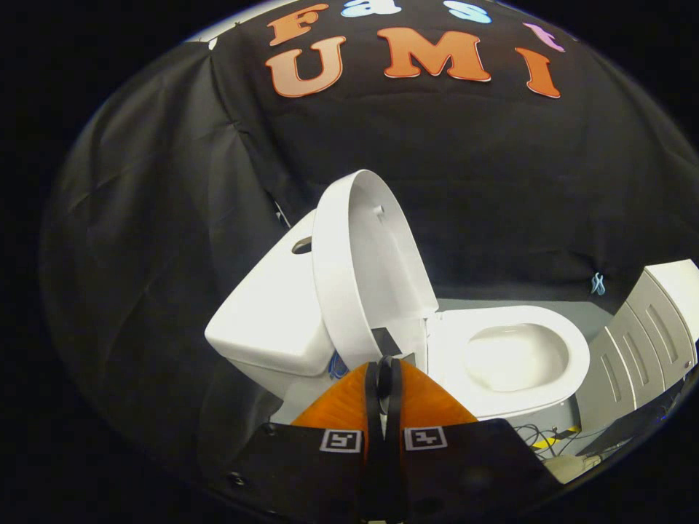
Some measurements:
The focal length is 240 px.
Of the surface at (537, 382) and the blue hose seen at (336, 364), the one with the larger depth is the surface at (537, 382).
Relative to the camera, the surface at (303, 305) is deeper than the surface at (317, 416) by 15.4 cm.
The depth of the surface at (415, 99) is 61.4 cm.
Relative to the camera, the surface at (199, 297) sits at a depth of 76.5 cm.
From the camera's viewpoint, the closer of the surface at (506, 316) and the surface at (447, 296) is the surface at (506, 316).
